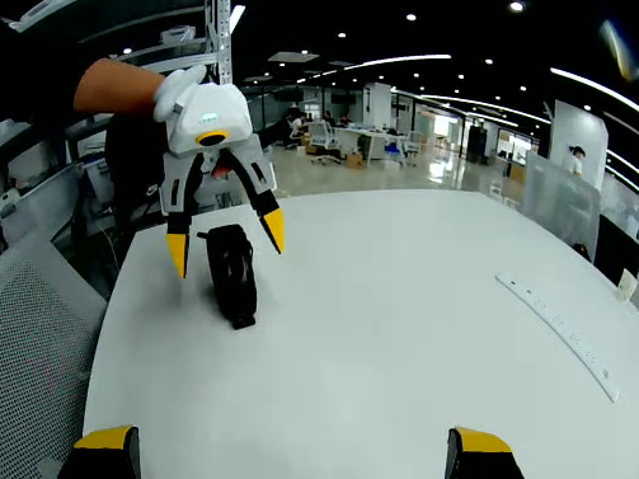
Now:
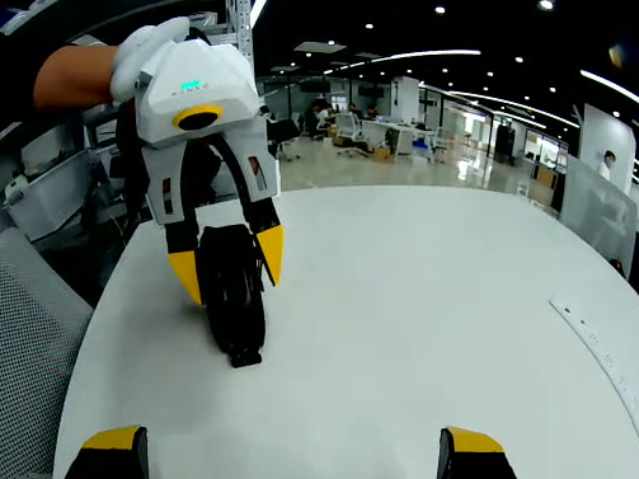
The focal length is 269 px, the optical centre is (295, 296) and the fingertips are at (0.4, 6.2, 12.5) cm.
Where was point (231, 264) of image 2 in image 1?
[235, 251]
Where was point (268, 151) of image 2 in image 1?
[264, 159]
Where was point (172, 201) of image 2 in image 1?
[177, 196]
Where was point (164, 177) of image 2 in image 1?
[175, 178]
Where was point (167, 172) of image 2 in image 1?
[177, 174]
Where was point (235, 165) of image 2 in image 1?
[241, 169]
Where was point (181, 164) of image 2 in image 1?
[189, 169]
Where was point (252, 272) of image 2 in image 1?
[247, 258]
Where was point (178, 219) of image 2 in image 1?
[179, 210]
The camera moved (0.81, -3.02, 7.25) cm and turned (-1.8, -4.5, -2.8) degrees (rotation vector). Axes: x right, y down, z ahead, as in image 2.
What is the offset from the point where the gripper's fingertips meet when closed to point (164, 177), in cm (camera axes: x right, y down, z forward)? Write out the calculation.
Match in image 1: (175, 178)
Lens distortion: too large to triangulate
Estimated depth ≈ 16.4 cm
Right of the camera ≈ -9.5 cm
Down from the camera ≈ -8.7 cm
From the fingertips = (right, down, depth) − fingertips = (-9.5, -8.7, 16.4) − (0.4, 6.2, 12.5) = (-9.9, -14.9, 3.9) cm
Between the fingers? no
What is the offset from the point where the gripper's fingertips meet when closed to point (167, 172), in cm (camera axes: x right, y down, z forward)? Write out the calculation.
Match in image 1: (177, 174)
Lens distortion: too large to triangulate
Estimated depth ≈ 16.2 cm
Right of the camera ≈ -9.2 cm
Down from the camera ≈ -9.0 cm
From the fingertips = (right, down, depth) − fingertips = (-9.2, -9.0, 16.2) − (0.4, 6.2, 12.5) = (-9.6, -15.2, 3.7) cm
Between the fingers? no
